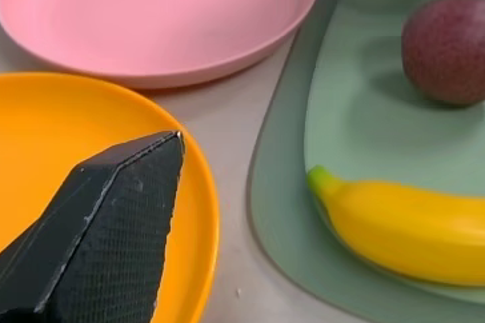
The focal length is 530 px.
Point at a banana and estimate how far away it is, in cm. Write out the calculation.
Pixel: (468, 240)
Endpoints: (434, 280), (442, 194)
Span in the image = sqrt((442 - 434)^2 + (280 - 194)^2) = 86 px
True span ≈ 3.3 cm
Distance from the camera = focal length * true span / span in the image = 530 * 3.3 / 86 = 20.3 cm
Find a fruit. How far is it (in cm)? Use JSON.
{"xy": [463, 40], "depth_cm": 25.1}
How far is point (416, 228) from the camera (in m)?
0.195
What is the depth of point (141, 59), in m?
0.292
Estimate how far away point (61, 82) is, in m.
0.254
